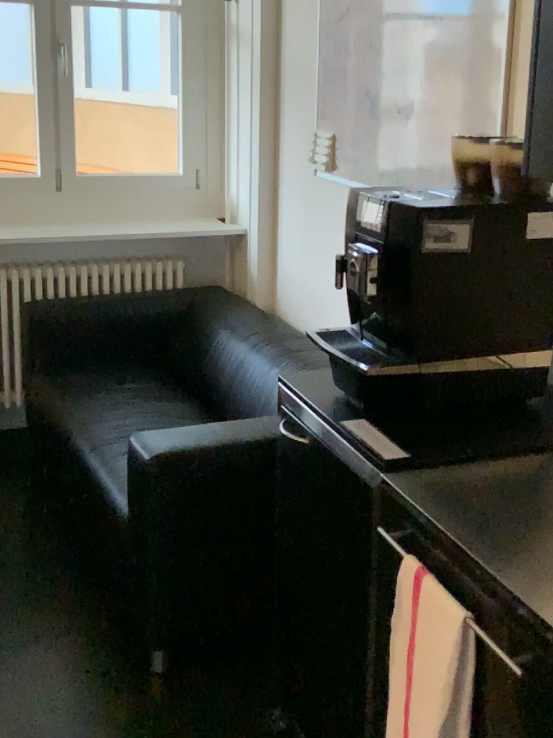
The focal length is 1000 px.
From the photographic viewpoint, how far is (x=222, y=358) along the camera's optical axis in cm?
351

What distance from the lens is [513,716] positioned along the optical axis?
1.52 meters

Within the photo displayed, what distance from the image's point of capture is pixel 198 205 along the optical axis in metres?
4.49

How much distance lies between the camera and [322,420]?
7.30 ft

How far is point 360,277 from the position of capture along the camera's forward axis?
2122 mm

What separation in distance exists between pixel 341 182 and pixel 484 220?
4.65 ft

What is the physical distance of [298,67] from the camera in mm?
3681

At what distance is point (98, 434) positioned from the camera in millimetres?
3321

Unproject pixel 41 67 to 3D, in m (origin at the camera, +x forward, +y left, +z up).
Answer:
(4.14, 0.98, 1.26)

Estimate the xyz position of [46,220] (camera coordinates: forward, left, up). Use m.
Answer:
(4.30, 0.99, 0.64)

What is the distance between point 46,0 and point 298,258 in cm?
151

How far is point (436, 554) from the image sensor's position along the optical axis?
159 cm

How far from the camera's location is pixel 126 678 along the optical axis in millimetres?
2773

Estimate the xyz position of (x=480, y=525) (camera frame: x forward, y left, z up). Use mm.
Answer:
(1644, -330, -252)
